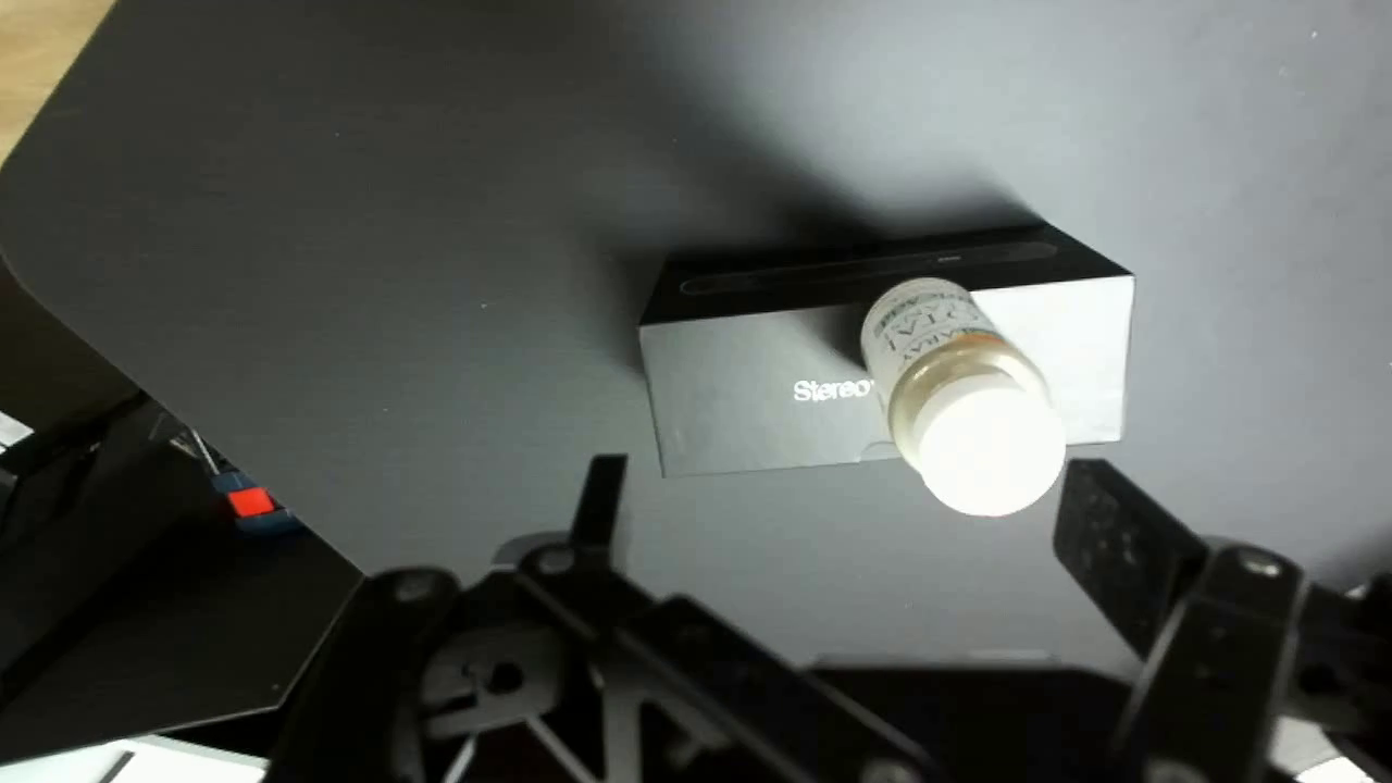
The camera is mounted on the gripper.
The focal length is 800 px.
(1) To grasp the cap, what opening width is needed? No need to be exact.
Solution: It's about 4 cm across.
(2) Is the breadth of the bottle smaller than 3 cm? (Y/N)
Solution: N.
